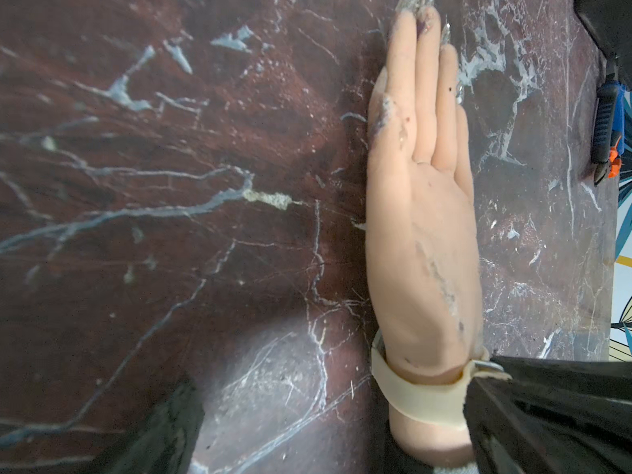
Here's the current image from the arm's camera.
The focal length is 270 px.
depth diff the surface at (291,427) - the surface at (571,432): 0.038 m
